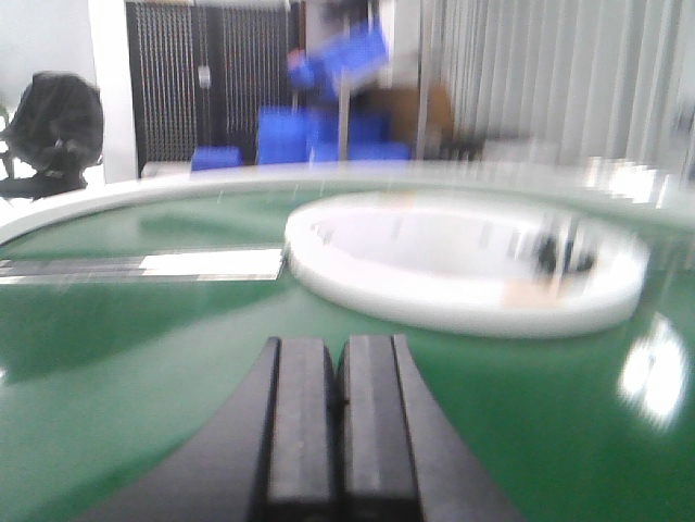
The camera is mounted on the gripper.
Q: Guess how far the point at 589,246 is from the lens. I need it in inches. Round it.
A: approx. 37 inches
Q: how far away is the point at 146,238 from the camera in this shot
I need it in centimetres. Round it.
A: approx. 100 centimetres
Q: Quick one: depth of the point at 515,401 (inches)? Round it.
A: approx. 19 inches
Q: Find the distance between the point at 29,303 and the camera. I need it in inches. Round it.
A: approx. 27 inches
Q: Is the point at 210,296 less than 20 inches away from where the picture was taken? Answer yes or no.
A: no
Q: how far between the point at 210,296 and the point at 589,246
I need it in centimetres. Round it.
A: approx. 65 centimetres
